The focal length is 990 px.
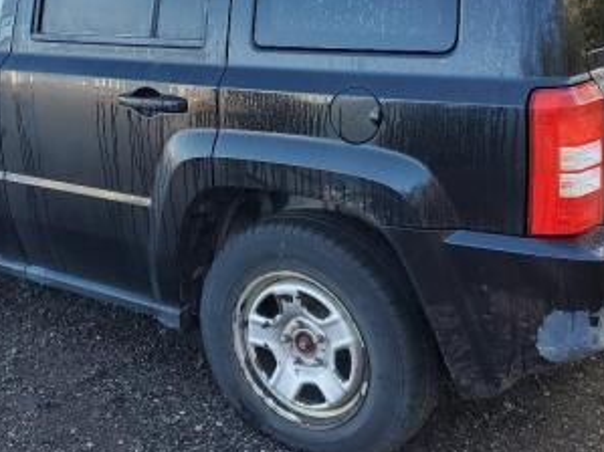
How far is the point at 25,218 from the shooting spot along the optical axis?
3.83m

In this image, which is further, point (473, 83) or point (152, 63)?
point (152, 63)

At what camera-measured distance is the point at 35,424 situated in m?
3.53

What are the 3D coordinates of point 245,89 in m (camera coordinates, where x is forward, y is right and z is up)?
(3.06, -0.18, 0.43)

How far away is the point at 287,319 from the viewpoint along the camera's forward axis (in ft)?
10.6

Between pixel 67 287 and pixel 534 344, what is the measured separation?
188 cm

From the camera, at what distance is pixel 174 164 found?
3.24 meters

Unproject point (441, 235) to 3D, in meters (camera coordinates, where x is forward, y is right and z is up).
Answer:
(2.79, 0.38, -0.02)

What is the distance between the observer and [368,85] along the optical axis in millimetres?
2839

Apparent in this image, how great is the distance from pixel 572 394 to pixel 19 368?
6.90 ft

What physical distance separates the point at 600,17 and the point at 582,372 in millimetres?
1499

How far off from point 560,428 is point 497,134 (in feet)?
4.06

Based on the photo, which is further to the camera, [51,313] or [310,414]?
[51,313]

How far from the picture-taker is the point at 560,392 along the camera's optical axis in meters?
3.63

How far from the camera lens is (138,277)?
3.60 m

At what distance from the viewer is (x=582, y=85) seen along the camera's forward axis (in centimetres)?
265

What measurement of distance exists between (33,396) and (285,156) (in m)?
1.48

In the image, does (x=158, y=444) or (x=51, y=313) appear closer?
(x=158, y=444)

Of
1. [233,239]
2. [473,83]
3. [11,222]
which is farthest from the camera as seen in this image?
[11,222]

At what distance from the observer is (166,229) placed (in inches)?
132

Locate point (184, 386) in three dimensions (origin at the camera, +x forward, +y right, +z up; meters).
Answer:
(3.76, -0.44, -0.60)

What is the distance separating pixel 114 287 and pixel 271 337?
0.76 m

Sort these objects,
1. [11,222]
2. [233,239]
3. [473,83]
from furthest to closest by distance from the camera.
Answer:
[11,222] → [233,239] → [473,83]
